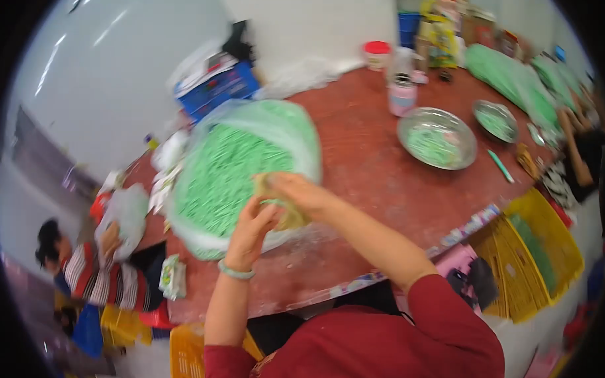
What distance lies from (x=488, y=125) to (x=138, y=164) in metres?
2.21

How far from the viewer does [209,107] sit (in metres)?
0.78

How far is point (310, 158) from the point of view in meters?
0.59

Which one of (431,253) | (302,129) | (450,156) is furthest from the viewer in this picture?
(302,129)

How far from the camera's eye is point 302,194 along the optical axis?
13.25 inches

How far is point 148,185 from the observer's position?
128.3cm

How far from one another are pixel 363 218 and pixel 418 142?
0.37 metres

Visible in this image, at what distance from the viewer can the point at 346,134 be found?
64.8cm

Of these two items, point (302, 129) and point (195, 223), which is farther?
point (302, 129)

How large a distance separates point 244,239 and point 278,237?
173 mm

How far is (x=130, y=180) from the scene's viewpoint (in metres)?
1.27

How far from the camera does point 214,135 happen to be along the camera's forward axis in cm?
69.8

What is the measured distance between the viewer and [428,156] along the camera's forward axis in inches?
19.70

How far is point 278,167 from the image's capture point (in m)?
0.56

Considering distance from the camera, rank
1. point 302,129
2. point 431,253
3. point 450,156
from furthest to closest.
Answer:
point 302,129
point 450,156
point 431,253

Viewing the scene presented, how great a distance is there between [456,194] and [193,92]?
3.309 feet

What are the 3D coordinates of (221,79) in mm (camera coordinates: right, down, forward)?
(-327, -443, 687)

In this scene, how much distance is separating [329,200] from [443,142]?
467 millimetres

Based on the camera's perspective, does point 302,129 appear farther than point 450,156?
Yes

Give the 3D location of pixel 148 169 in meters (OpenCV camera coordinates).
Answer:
(-1.249, -0.163, 1.293)

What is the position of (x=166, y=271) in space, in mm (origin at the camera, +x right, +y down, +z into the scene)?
(-458, 275, 527)

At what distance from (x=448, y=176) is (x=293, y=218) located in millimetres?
453
